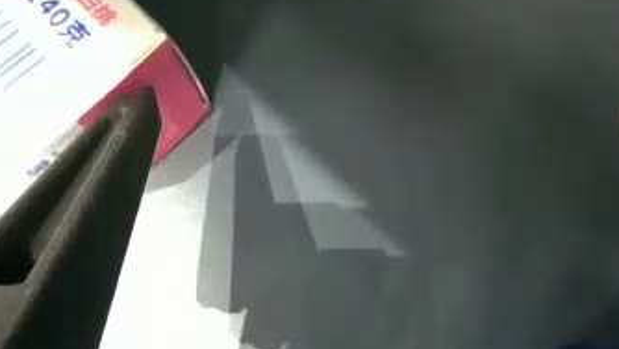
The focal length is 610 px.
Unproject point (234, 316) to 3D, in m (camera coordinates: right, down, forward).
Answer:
(-0.020, 0.039, 0.174)

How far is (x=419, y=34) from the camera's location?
0.635 feet

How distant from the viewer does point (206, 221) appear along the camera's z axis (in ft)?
0.583

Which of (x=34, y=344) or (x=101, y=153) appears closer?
(x=34, y=344)

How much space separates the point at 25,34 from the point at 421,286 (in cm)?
12.3

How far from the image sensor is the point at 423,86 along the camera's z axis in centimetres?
19.1

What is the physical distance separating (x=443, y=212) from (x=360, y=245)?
0.028 metres

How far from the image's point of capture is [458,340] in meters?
0.179

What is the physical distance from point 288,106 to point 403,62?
0.040 metres

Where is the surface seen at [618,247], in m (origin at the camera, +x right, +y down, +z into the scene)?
(0.097, 0.023, 0.187)

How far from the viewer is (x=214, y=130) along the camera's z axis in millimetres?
182

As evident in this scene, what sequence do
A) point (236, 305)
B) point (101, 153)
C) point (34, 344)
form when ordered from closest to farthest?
1. point (34, 344)
2. point (101, 153)
3. point (236, 305)

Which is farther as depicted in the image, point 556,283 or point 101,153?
point 556,283

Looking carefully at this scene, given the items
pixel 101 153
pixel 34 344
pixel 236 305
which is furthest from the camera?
pixel 236 305

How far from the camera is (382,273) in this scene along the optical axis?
0.180 metres

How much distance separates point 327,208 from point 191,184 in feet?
0.131

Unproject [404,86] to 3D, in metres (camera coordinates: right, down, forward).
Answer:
(0.031, -0.028, 0.190)

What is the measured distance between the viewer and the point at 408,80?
0.191 m

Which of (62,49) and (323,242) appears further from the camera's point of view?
(323,242)

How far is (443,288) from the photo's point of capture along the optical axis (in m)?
0.181

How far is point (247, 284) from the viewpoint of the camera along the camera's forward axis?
17.6 cm

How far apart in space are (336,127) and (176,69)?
0.060m
